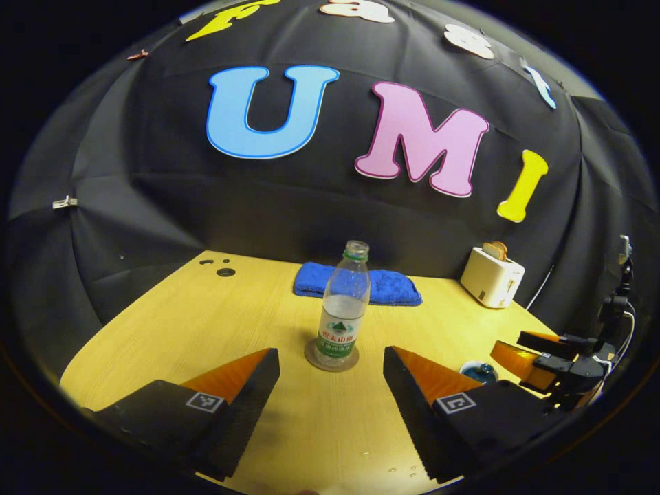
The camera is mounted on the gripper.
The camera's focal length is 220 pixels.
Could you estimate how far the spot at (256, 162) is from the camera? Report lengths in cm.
Estimated at 52 cm.

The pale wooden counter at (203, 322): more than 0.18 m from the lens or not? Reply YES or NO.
YES.

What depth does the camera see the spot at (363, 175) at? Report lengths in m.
That's 0.54 m.

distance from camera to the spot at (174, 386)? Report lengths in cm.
7 cm from the camera.

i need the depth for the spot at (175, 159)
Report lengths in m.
Close to 0.49 m.

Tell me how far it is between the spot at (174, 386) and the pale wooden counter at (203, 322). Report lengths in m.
Around 0.33 m.

